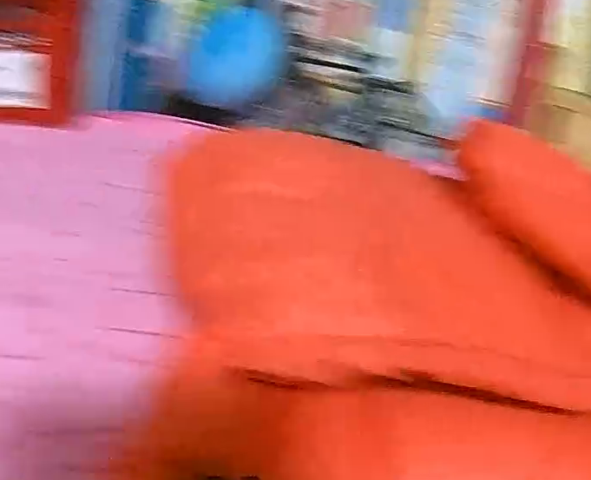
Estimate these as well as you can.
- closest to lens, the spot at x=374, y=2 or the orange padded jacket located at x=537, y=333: The orange padded jacket located at x=537, y=333
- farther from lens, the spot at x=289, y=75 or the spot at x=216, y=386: The spot at x=289, y=75
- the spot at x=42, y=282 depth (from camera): 0.25 metres
